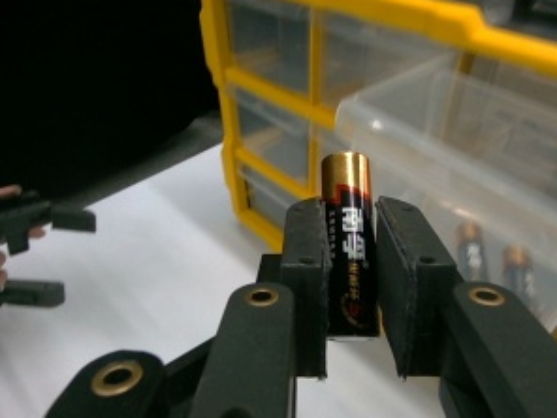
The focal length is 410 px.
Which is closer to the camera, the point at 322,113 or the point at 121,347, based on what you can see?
the point at 322,113

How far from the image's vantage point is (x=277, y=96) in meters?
0.379

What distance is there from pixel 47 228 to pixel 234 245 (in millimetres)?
259

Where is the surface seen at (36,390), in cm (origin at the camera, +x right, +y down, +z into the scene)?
(-22.4, 16.9, 40.2)

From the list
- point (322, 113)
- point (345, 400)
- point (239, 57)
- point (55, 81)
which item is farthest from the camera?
point (55, 81)

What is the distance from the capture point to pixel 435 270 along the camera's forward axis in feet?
0.220

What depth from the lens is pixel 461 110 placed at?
0.701 feet

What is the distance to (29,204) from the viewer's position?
1.346 ft

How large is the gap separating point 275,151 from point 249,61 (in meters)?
0.092

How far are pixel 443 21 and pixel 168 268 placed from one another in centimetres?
40.4

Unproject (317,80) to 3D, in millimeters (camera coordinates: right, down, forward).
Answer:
(32, -105, 331)

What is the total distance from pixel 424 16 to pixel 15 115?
3.047ft

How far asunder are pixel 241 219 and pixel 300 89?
0.227m

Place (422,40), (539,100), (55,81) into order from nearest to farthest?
(539,100), (422,40), (55,81)

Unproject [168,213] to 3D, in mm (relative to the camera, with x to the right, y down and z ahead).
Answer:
(-151, 6, 587)

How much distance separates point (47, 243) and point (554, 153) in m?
0.569

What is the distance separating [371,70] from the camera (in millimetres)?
286

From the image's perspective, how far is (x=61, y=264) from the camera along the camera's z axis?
0.525 meters

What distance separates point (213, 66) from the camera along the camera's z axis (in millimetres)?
428

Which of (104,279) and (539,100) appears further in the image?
(104,279)

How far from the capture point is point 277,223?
50.7 cm

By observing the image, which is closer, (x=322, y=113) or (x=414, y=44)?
(x=414, y=44)

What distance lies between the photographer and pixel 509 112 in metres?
0.193
